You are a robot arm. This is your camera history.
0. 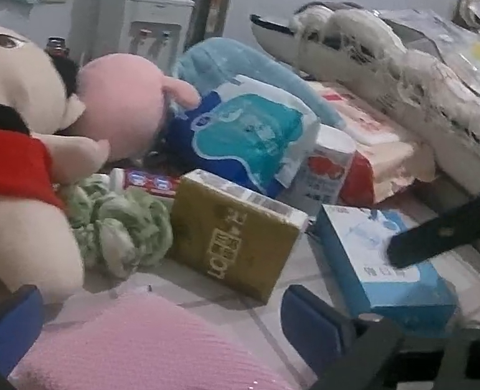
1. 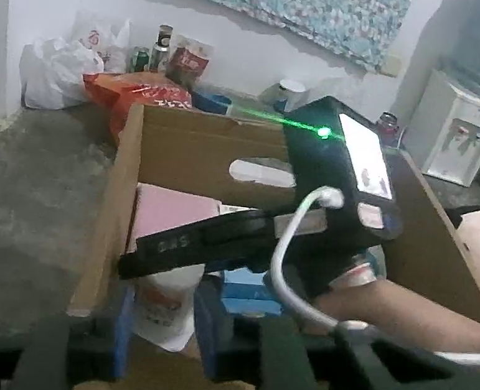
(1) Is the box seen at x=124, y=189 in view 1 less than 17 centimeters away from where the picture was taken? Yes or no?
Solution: No
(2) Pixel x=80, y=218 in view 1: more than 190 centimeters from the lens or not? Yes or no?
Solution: No
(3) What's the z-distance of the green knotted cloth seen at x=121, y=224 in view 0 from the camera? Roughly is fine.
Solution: 24 centimeters
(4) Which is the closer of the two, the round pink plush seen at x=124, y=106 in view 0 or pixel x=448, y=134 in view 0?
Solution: The round pink plush seen at x=124, y=106 in view 0
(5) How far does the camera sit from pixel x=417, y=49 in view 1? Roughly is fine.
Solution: 160 centimeters
